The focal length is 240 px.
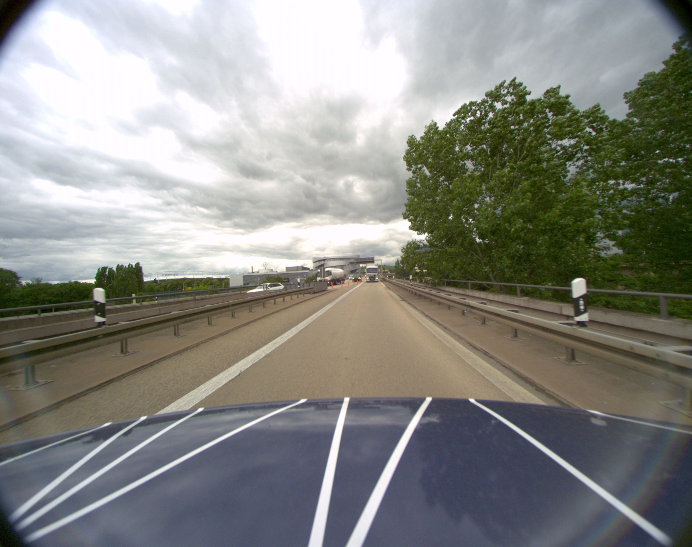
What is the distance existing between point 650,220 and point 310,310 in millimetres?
22753

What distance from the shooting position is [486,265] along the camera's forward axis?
37.5 ft

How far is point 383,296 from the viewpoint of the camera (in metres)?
17.5

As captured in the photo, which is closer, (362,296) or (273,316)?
(273,316)

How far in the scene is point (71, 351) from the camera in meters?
3.53

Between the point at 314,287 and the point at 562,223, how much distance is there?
15327mm

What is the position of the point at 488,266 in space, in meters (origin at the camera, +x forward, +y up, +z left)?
(11.44, 0.45, -6.62)

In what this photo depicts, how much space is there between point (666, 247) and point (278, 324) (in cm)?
2566

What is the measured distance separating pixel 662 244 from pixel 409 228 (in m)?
17.7

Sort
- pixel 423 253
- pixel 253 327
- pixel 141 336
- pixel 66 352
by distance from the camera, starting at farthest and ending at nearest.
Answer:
pixel 423 253 > pixel 253 327 > pixel 141 336 > pixel 66 352

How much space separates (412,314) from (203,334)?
7.24m

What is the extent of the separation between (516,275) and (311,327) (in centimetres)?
880

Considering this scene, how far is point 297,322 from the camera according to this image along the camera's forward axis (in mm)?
8588

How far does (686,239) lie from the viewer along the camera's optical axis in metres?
13.6

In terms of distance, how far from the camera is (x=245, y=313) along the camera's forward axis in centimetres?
1049

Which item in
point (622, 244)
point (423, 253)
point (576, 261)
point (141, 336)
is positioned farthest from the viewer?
point (622, 244)

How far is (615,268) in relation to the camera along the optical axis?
1330cm

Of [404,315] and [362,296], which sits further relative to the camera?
[362,296]

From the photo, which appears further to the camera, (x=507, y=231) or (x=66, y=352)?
(x=507, y=231)

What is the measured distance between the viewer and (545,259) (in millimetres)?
9425

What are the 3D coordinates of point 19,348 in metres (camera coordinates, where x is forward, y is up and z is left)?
(3.88, -1.15, 5.24)

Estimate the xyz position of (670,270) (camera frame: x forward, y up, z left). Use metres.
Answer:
(16.69, 0.39, -22.17)

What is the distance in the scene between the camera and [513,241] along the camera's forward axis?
995 cm
